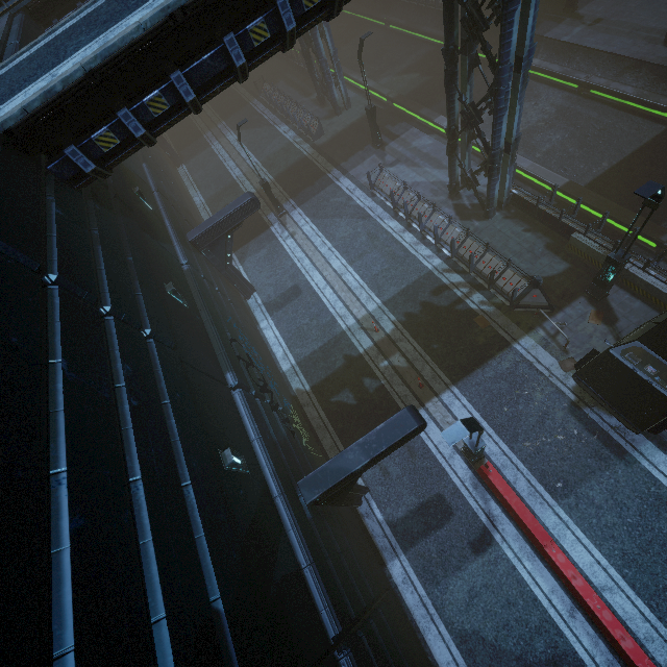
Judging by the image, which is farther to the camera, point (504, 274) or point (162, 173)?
point (162, 173)

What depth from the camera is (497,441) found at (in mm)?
11867

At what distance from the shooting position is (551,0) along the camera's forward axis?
22500 millimetres

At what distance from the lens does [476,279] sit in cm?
1495

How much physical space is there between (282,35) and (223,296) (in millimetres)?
9187

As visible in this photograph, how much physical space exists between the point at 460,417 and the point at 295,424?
20.3 ft

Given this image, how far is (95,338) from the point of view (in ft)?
16.6

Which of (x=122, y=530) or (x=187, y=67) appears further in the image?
(x=187, y=67)

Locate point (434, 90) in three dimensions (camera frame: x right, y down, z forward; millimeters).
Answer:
(7238, -17513, 24000)

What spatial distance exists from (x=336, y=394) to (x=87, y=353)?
427 inches

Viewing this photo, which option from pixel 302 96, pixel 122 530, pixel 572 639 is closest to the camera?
pixel 122 530

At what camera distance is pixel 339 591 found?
6988 mm

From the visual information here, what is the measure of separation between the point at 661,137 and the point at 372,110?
47.8 ft

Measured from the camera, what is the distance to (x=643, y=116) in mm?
17297

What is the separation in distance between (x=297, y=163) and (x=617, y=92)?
729 inches

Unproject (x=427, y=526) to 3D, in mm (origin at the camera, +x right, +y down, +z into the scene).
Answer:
(3219, 6598, 11383)

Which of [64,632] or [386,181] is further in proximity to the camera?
[386,181]

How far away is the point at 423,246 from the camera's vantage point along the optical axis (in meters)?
16.7

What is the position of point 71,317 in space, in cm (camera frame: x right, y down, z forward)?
(-383, -24, 487)

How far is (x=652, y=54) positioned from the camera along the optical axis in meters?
17.6

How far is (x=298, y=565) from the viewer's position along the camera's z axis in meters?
6.64

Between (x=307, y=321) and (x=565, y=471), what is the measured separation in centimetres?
1188

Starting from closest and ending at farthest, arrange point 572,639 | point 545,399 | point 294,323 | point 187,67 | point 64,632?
point 64,632, point 187,67, point 572,639, point 545,399, point 294,323
